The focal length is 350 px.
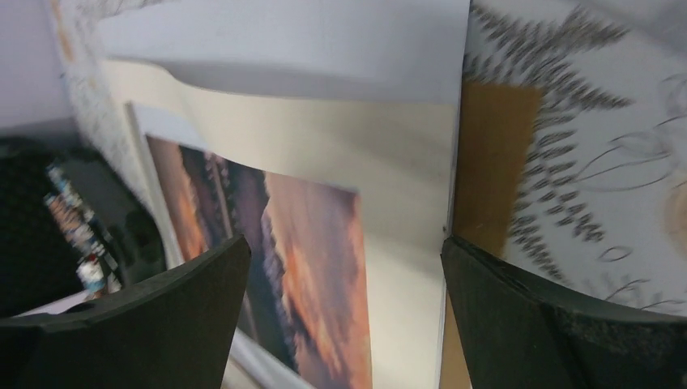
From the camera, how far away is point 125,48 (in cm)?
31.0

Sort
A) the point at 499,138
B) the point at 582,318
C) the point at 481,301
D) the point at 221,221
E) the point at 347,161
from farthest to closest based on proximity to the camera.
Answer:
the point at 221,221 → the point at 347,161 → the point at 499,138 → the point at 481,301 → the point at 582,318

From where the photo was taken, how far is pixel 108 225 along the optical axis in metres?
0.407

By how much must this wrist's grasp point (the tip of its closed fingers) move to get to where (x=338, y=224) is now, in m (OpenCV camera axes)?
(-0.004, -0.003, 0.054)

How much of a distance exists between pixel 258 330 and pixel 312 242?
0.534ft

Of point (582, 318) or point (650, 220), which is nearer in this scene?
point (582, 318)

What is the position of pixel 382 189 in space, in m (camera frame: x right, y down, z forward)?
(0.018, -0.005, 0.172)

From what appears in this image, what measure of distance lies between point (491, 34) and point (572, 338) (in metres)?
0.098

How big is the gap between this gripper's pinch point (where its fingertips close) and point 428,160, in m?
0.050

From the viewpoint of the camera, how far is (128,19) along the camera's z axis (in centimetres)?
28.5

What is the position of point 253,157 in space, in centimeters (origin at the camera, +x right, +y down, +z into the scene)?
(-6.3, -2.8, 23.6)

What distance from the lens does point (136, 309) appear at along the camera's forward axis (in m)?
0.072

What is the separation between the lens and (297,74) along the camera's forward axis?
0.599ft

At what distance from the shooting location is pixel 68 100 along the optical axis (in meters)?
0.495

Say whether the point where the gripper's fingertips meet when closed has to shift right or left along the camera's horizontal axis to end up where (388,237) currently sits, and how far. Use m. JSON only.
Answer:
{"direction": "right", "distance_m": 0.022}

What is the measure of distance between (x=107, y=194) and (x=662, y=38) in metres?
0.518

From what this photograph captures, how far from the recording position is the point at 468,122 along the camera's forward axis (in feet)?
0.438

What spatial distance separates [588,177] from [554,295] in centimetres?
5.6

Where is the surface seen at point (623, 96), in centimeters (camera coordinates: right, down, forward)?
(8.1, -3.0, 10.2)

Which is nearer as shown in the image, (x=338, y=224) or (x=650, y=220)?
(x=650, y=220)

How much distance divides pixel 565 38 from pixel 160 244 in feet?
1.489

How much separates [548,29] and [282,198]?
171 millimetres

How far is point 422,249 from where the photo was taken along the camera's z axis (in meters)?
0.169

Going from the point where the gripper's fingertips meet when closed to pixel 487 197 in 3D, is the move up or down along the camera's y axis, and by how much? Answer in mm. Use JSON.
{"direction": "up", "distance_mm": 19}

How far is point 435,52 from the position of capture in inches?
5.19

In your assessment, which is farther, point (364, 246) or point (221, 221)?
point (221, 221)

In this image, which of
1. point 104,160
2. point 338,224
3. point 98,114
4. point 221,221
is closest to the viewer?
point 338,224
